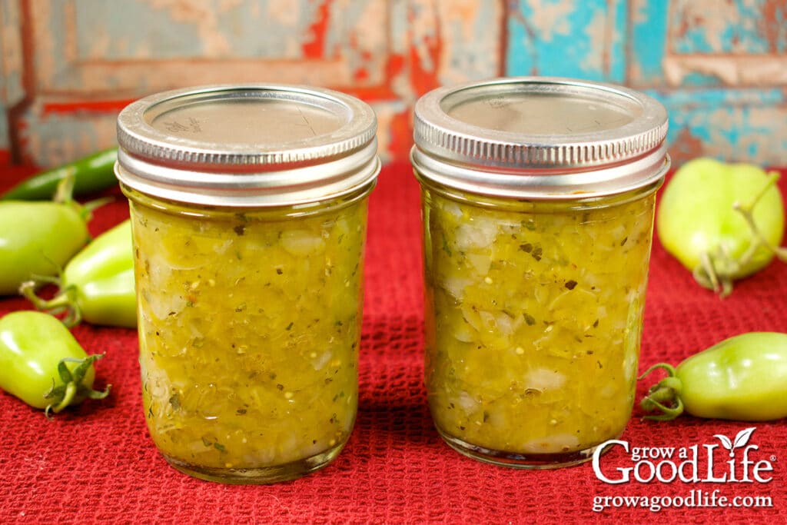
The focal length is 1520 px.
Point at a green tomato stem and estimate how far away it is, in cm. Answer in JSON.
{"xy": [74, 386], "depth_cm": 48.4}
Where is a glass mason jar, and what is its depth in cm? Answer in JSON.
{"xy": [248, 274], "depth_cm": 41.8}
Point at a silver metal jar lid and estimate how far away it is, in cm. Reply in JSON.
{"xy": [247, 145], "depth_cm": 41.1}
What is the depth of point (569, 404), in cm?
44.7
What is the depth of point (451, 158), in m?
0.43
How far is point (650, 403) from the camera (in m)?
0.49
